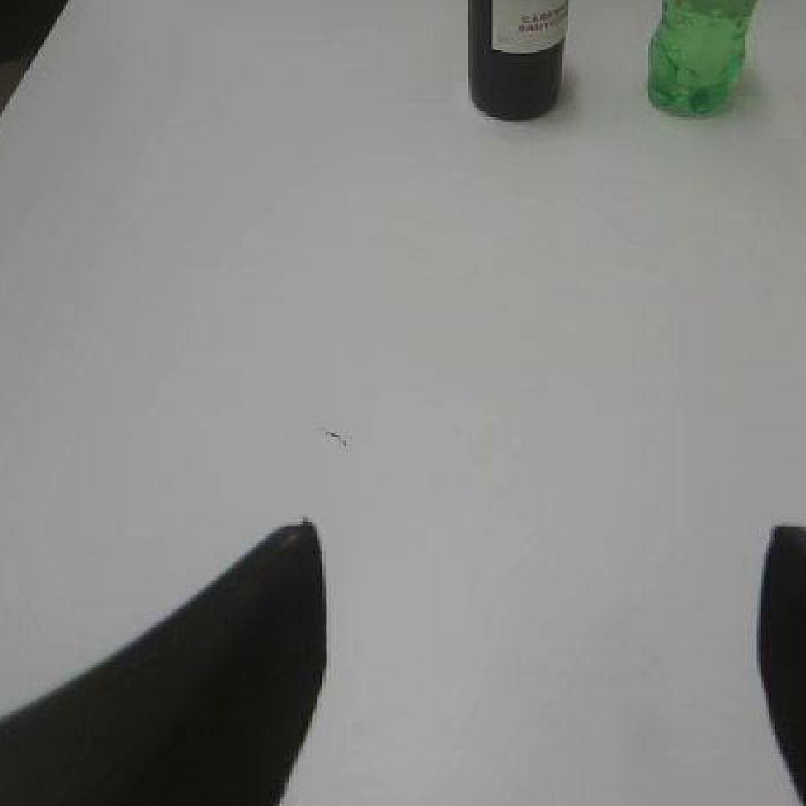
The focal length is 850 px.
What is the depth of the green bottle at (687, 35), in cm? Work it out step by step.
True span ≈ 5.2 cm
Opposite edges: (657, 29), (744, 48)
Span in the image = √((744 − 657)² + (48 − 29)²) = 89 px
Depth = focal length × true span / span in the image = 850 × 5.2 / 89 = 49.7 cm
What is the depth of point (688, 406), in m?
0.388
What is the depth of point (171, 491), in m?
0.352
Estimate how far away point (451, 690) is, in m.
0.306
